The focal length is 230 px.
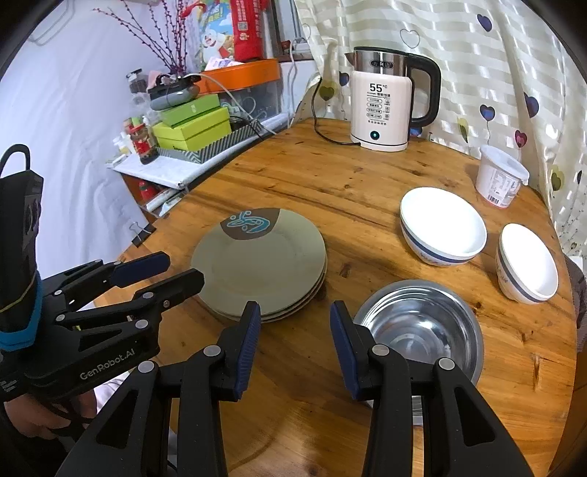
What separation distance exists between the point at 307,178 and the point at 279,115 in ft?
1.55

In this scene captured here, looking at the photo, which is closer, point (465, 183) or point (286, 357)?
point (286, 357)

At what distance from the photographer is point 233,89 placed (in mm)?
522

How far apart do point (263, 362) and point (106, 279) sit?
161 mm

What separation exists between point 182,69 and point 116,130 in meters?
0.42

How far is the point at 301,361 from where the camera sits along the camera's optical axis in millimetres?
193

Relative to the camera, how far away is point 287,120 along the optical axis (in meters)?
0.69

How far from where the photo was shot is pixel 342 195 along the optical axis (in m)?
0.35

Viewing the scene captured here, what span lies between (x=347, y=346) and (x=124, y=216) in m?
1.25

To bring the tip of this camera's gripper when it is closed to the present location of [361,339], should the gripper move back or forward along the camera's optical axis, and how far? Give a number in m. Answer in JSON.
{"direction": "back", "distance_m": 0.042}

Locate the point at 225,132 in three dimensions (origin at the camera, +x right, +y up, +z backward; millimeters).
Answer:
(-188, 321, -543)

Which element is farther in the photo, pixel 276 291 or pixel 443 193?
pixel 443 193

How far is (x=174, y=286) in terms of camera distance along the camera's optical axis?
5.21 inches

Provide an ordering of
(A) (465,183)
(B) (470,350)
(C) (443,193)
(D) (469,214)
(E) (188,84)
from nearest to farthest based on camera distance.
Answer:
(B) (470,350)
(D) (469,214)
(C) (443,193)
(A) (465,183)
(E) (188,84)

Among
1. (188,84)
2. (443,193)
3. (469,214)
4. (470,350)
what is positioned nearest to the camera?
(470,350)

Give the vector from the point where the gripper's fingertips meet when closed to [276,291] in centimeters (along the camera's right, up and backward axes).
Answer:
(-1.7, -0.4, -8.3)

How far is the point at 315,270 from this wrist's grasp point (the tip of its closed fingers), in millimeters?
94

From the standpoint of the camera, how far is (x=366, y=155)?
432 millimetres

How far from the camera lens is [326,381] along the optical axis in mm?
177

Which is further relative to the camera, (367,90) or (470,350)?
(367,90)

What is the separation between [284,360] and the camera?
19.5cm

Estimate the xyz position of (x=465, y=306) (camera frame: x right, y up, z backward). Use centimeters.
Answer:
(16.1, -5.3, -16.0)

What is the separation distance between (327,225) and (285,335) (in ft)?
0.52

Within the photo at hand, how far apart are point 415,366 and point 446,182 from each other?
419 mm

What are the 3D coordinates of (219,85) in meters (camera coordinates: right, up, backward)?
(-0.210, 0.468, -0.494)

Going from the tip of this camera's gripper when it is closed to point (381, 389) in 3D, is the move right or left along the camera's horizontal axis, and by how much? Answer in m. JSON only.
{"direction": "right", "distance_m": 0.026}

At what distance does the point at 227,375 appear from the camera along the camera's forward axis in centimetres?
6.6
